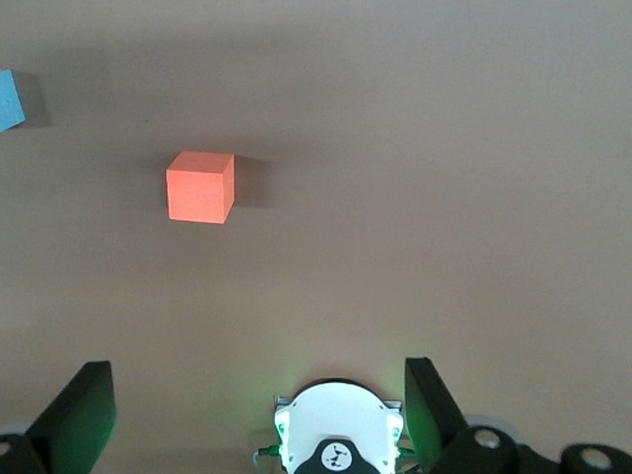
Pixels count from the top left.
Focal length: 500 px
my fingertips and the orange block: how far apart (cm)? Leave out the unit.

38.2

